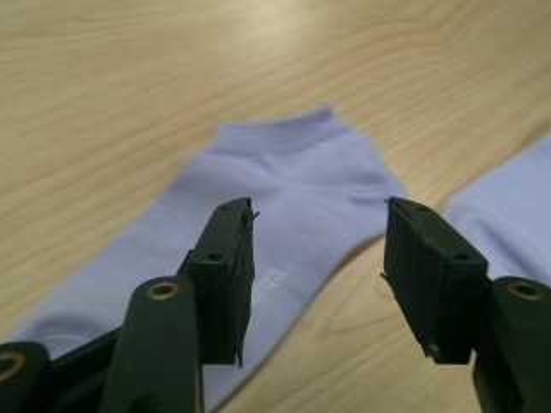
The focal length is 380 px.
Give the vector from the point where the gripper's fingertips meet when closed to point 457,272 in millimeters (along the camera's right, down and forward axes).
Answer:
(23, 5, -44)

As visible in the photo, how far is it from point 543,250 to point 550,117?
88 mm

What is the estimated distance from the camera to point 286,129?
0.182 meters

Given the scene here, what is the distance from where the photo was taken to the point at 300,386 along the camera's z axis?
0.140 meters

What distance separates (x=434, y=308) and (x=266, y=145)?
124mm

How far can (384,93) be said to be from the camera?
0.695ft

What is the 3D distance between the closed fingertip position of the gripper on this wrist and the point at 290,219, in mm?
52

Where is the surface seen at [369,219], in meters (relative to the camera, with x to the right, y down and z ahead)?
(0.042, 0.006, 0.166)

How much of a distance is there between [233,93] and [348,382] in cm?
15.4

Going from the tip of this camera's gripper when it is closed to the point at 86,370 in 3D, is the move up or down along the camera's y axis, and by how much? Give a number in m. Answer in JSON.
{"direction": "down", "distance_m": 0.021}

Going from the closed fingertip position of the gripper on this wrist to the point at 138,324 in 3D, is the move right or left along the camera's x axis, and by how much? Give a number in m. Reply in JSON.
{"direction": "left", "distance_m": 0.034}

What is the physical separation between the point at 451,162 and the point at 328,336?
110 mm

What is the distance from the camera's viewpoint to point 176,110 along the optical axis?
0.200m

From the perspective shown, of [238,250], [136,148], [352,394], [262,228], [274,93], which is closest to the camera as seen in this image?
[238,250]

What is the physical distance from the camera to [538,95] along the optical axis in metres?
0.216

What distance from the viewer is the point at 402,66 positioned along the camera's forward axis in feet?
0.731

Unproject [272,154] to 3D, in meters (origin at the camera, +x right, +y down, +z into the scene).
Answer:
(-0.001, -0.025, 0.180)

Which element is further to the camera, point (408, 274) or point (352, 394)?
point (352, 394)

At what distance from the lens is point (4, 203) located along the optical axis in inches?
6.71

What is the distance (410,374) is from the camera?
0.469ft

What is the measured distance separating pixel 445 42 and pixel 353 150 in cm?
11.5

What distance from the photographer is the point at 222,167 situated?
0.171m

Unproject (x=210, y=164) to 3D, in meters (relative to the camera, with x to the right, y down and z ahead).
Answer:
(-0.029, -0.019, 0.171)

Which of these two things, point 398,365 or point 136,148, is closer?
point 398,365

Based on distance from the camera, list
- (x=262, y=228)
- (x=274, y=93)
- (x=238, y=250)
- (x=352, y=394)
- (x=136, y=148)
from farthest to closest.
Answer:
(x=274, y=93) > (x=136, y=148) > (x=262, y=228) > (x=352, y=394) > (x=238, y=250)

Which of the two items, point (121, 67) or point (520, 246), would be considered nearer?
point (520, 246)

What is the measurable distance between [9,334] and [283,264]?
11.0 cm
